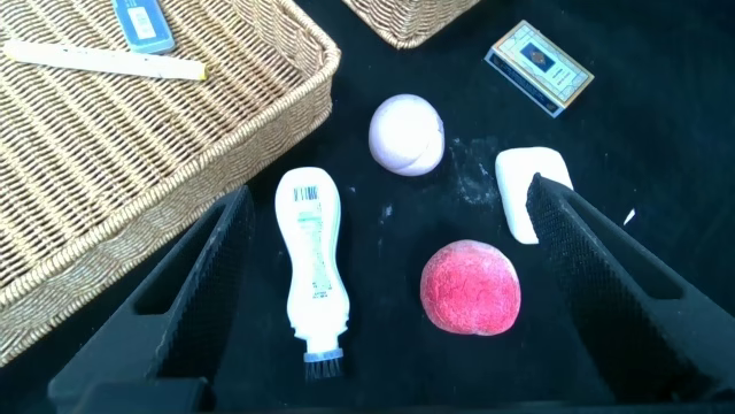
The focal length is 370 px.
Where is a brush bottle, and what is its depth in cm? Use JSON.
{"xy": [312, 265], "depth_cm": 25.5}
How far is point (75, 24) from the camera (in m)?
0.321
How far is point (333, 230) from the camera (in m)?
0.271
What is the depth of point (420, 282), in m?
0.275
